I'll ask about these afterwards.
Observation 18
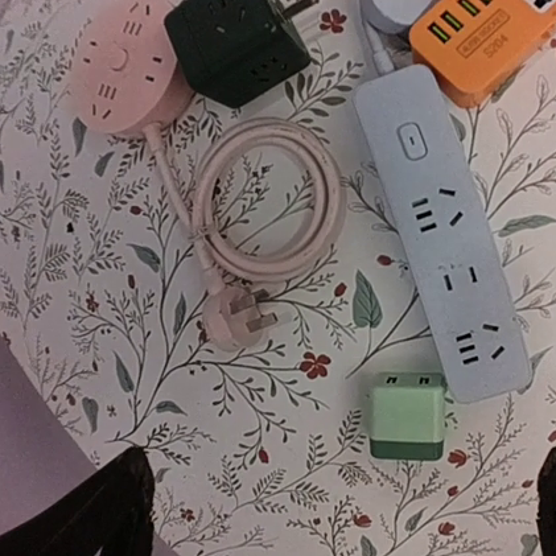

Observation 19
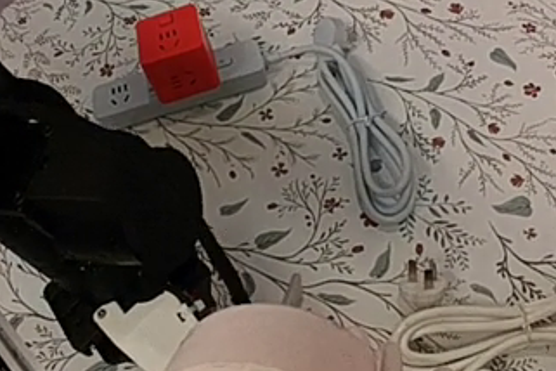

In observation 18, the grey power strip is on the right.
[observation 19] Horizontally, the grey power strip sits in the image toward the left.
